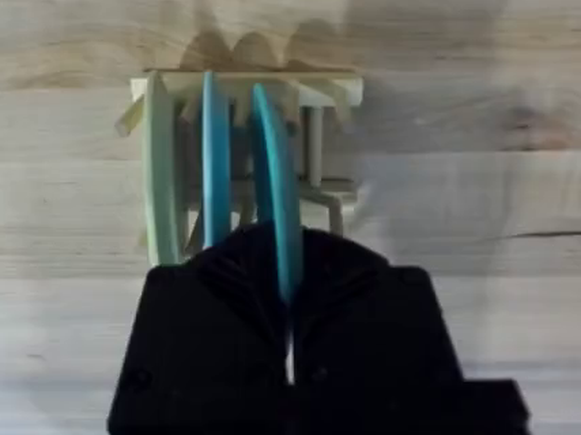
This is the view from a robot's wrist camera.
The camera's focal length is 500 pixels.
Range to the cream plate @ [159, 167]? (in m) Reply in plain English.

Relative to the camera, the cream plate @ [159, 167] sits at a depth of 0.206 m.

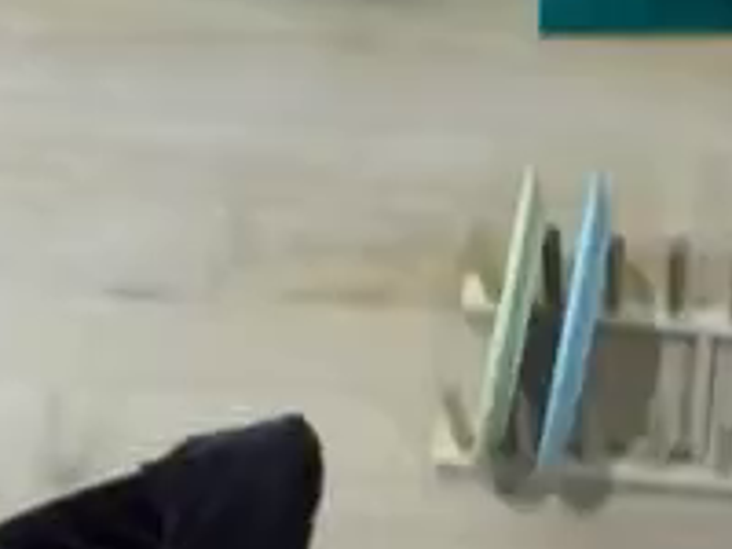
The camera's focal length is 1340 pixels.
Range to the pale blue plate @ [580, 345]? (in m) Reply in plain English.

Relative to the camera, the pale blue plate @ [580, 345] sits at a depth of 0.440 m.

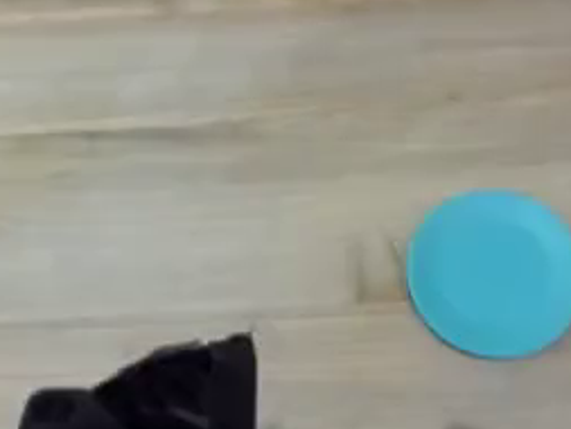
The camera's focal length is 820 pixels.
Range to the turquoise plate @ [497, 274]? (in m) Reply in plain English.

Relative to the camera, the turquoise plate @ [497, 274] sits at a depth of 0.543 m.

